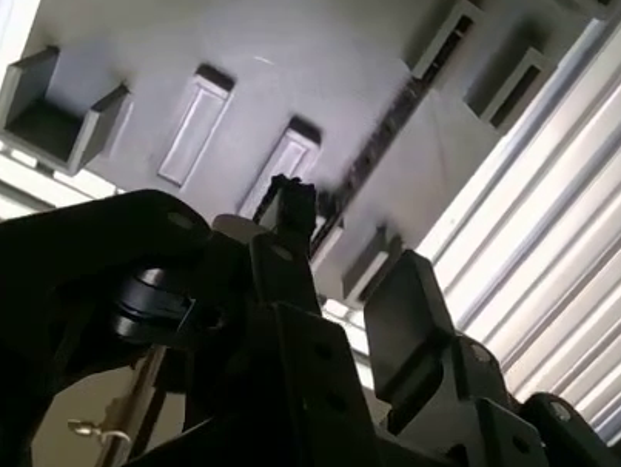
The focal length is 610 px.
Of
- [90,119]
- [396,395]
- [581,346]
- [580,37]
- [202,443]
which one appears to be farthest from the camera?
[581,346]

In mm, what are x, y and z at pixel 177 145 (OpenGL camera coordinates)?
(-62, 40, -288)

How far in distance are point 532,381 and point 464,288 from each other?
82 mm

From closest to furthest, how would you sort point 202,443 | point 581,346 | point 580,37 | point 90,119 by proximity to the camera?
1. point 202,443
2. point 90,119
3. point 580,37
4. point 581,346

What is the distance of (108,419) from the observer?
0.505m

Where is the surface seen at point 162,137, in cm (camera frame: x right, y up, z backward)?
(-6.8, 4.4, -28.7)

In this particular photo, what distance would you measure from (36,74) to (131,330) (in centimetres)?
20.8

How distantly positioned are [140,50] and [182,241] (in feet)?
0.657

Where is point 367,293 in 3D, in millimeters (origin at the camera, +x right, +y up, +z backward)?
(29, -31, -309)

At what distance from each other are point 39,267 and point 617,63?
0.277 m

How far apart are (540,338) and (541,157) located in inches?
4.38

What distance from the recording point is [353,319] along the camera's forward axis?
1.129 ft

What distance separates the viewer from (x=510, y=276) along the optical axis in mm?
331

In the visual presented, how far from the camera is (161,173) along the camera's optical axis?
294 mm

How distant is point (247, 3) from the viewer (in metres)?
0.267

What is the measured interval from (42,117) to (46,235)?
212mm

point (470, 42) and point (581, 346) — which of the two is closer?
point (470, 42)

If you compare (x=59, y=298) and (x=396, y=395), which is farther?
(x=396, y=395)

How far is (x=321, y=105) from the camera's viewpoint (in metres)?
0.285

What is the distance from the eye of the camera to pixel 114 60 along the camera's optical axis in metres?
0.279

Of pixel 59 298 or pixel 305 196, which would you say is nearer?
pixel 59 298

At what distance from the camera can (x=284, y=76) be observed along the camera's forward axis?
0.916ft

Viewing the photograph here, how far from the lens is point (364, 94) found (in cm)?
28.2
